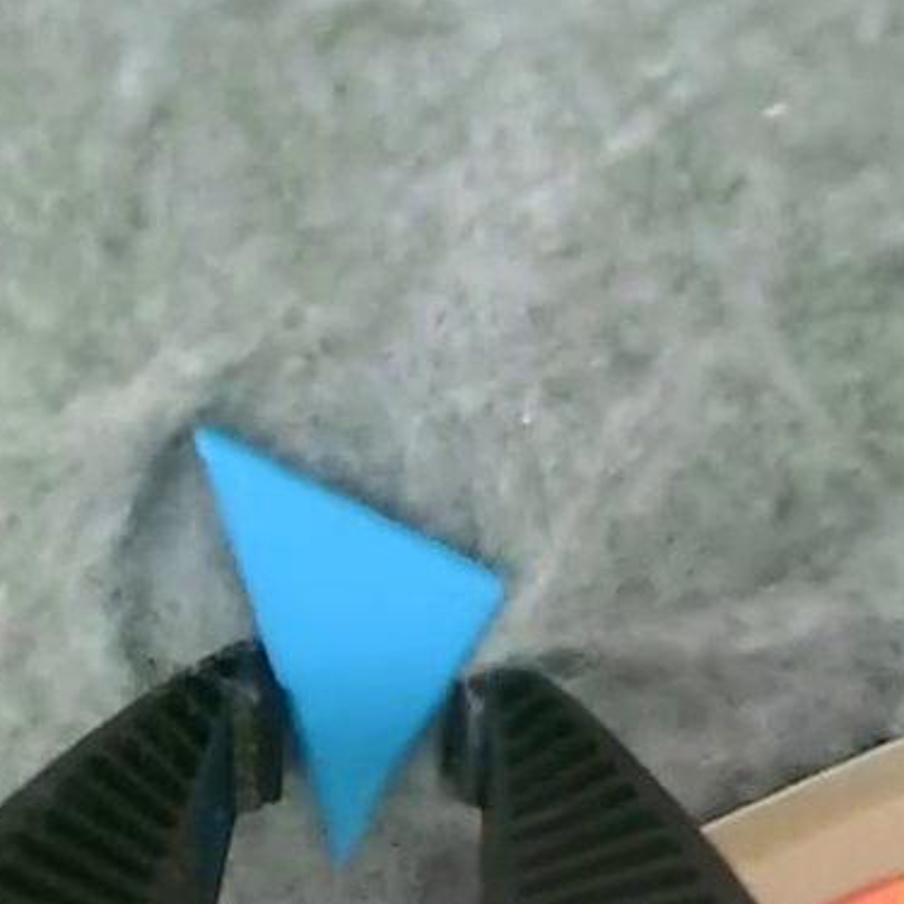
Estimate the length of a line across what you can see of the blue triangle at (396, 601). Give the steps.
Real size ≈ 2.5 cm
Endpoints: (264, 646), (493, 569)
Apparent size = √((493 − 264)² + (646 − 569)²) = 242 px
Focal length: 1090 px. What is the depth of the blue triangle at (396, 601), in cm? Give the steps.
Depth = focal length × real size / apparent size = 1090 × 2.5 / 242 = 11.3 cm
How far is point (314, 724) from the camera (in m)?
0.113
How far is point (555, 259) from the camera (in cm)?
10.8
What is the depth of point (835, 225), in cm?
11.0
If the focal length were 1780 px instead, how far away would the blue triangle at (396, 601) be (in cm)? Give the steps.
Depth = focal length × real size / apparent size = 1780 × 2.5 / 242 = 18.4 cm
